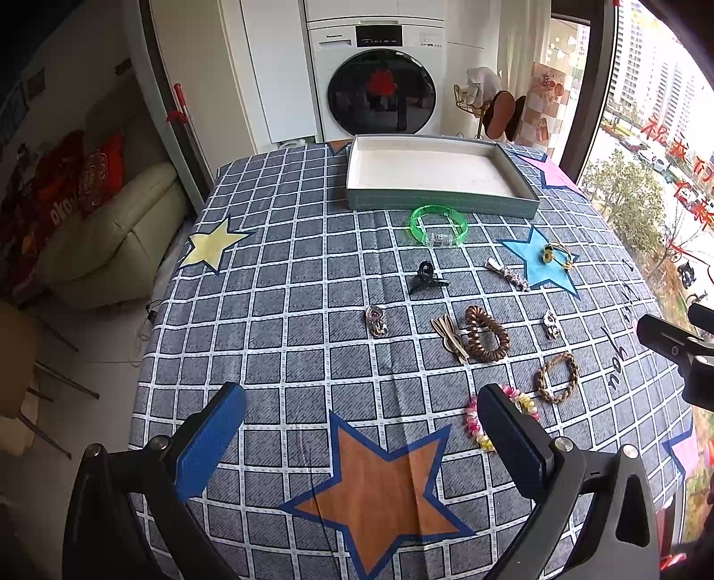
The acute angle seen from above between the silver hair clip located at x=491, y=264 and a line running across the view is 40 deg.
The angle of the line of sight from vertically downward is 37 deg.
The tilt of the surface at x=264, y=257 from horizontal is 0 deg.
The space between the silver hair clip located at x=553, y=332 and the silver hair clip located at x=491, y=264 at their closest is 3.6 centimeters.
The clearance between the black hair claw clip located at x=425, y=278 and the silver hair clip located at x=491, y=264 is 6.4 centimeters.
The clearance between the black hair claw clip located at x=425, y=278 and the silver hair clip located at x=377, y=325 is 3.8 centimeters.
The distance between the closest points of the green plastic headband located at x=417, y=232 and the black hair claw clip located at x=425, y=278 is 4.8 centimeters.
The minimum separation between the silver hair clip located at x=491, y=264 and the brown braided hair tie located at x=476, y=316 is 6.3 centimeters.
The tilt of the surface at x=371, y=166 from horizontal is 1 deg.
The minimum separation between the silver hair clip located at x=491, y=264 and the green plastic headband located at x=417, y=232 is 4.0 centimeters.
